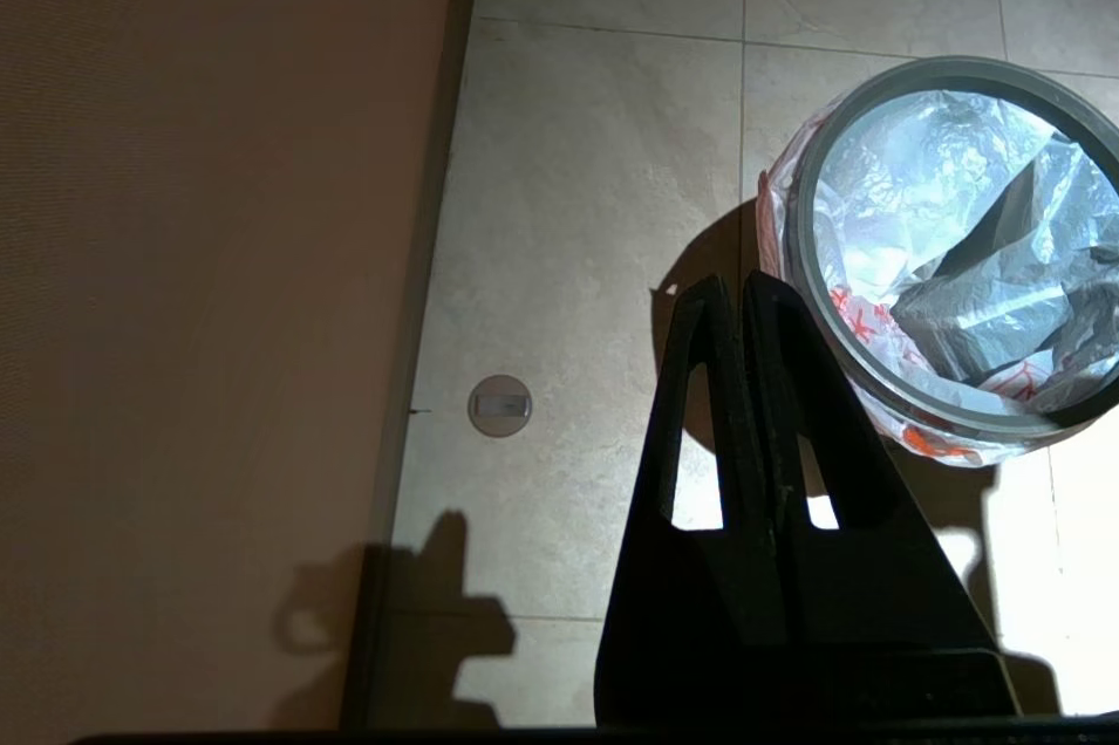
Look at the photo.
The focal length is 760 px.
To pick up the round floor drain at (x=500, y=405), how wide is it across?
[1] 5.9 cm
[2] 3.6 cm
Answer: 1
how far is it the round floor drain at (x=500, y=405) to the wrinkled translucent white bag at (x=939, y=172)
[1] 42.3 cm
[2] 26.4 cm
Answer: 1
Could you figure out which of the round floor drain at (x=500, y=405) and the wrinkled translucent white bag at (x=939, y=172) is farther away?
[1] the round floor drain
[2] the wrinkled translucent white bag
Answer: 1
